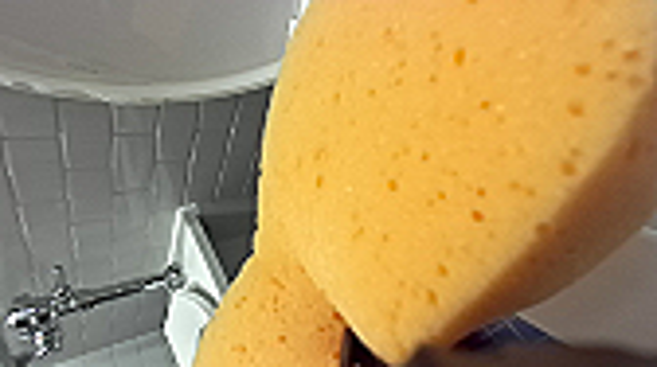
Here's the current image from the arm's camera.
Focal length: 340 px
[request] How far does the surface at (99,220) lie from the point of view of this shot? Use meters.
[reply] 0.753 meters.
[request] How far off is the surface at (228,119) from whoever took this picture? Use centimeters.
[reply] Close to 74.0 centimeters.
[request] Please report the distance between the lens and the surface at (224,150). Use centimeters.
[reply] About 79.5 centimeters from the camera.
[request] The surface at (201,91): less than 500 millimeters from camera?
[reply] yes
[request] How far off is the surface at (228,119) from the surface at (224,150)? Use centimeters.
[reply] My estimate is 8.6 centimeters.
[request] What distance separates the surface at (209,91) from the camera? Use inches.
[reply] It's roughly 13.3 inches from the lens.
